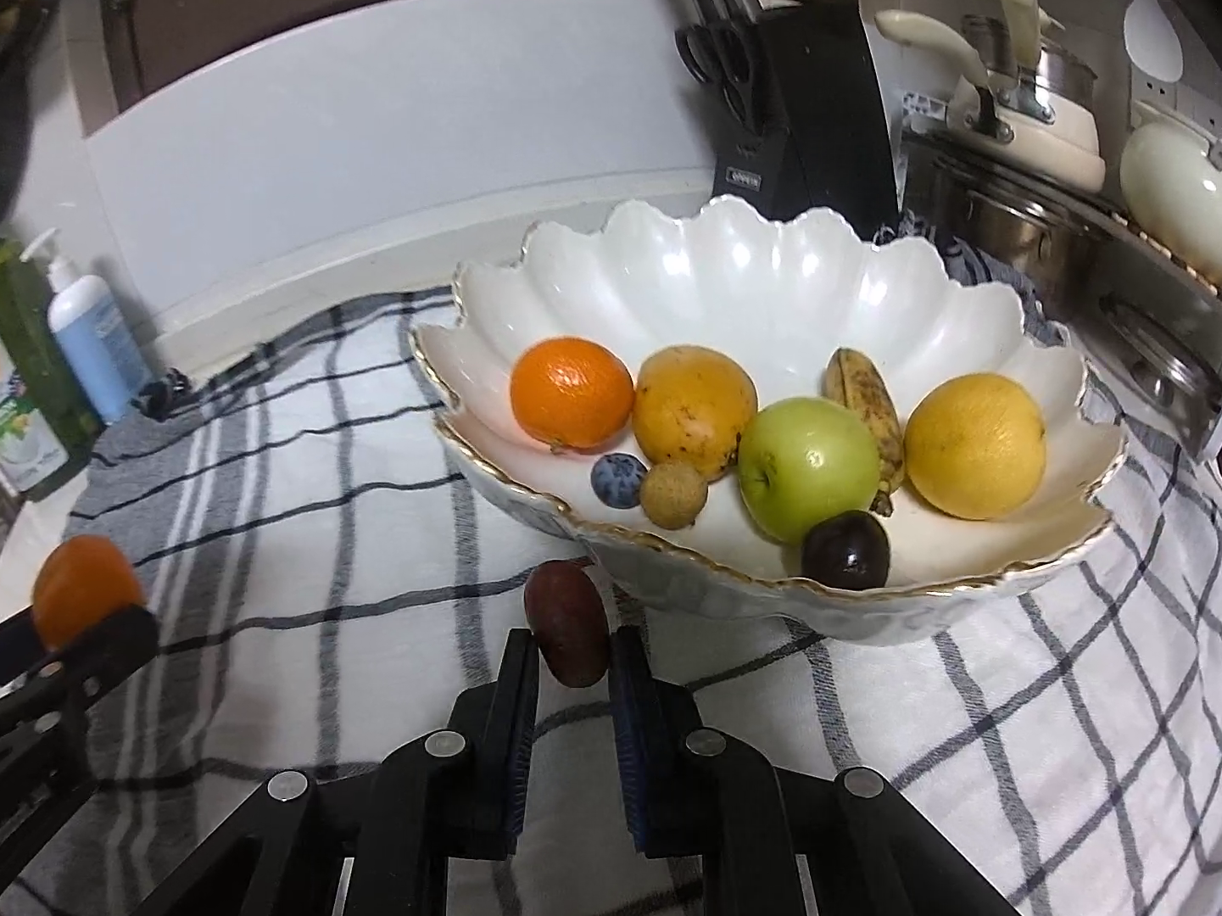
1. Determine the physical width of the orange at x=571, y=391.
4.6 cm
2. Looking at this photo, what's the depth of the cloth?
19.4 cm
